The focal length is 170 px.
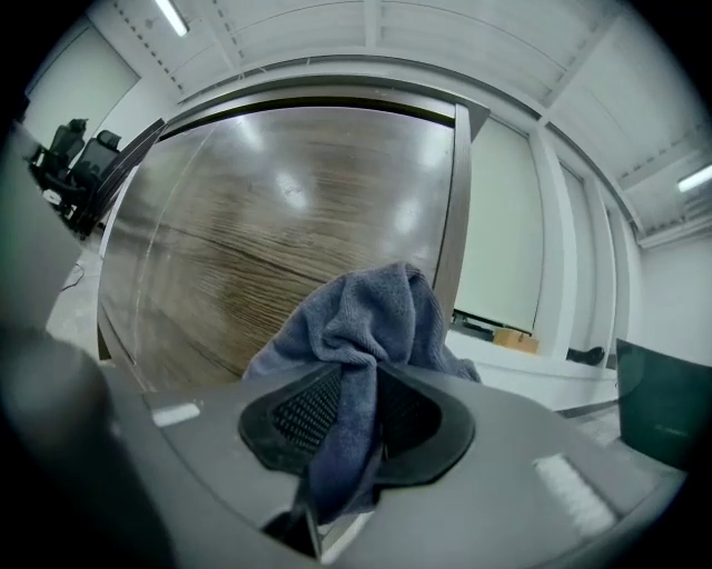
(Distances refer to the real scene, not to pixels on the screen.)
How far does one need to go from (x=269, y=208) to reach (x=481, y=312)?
959 millimetres

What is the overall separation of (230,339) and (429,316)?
0.523 feet

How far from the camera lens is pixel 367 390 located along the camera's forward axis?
0.092m

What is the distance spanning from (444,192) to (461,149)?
0.219 ft

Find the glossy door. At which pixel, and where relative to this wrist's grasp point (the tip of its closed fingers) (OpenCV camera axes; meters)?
(245, 235), offset (-0.097, -0.094, 0.023)

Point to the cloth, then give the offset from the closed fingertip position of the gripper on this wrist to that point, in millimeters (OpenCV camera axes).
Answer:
(362, 322), offset (7, -27, -5)

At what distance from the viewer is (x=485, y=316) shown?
2.441ft

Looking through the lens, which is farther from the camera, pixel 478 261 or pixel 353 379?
pixel 478 261

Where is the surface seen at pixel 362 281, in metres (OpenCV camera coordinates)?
(0.000, 0.001, 0.104)

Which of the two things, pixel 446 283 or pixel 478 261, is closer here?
pixel 446 283

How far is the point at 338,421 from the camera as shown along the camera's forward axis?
0.088 meters

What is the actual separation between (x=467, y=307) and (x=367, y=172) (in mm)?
850

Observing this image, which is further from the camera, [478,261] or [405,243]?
[478,261]

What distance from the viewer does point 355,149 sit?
13.5 cm

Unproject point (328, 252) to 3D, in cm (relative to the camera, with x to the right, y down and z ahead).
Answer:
(-2.5, -2.1, 12.3)

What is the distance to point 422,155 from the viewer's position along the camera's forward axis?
131mm

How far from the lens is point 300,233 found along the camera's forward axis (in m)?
0.126

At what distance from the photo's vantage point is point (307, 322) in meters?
0.105

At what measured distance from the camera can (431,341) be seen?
99 mm
